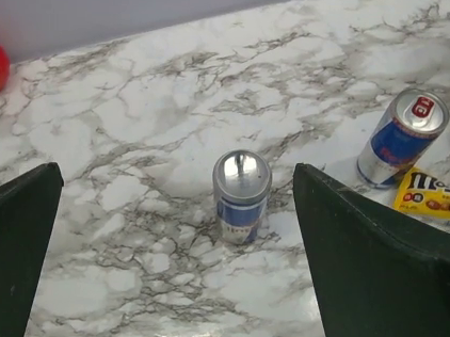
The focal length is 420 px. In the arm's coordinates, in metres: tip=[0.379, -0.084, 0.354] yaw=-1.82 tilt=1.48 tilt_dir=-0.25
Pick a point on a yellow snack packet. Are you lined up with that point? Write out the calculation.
Yellow snack packet: at (422, 196)
Where the gripper would land if lowered straight down: (205, 327)
Error right in the image ≈ 0.243 m
Error up in the image ≈ 0.122 m
Image right, in the arm's axes = (cos(yaw), sin(yaw)) = (cos(-1.82), sin(-1.82)) = (-0.247, -0.969)
Image up, in the arm's axes = (-sin(yaw), cos(yaw)) = (0.969, -0.247)
Move = error right · image right + error up · image up = 0.243 · (-0.247, -0.969) + 0.122 · (0.969, -0.247) = (0.058, -0.266) m
Target = tip + move = (0.379, -0.084) + (0.058, -0.266) = (0.437, -0.350) m
Distance to move = √(0.058² + (-0.266)²) = 0.272 m
Lined up (within 0.02 m)? 0.272 ≥ 0.02, so no
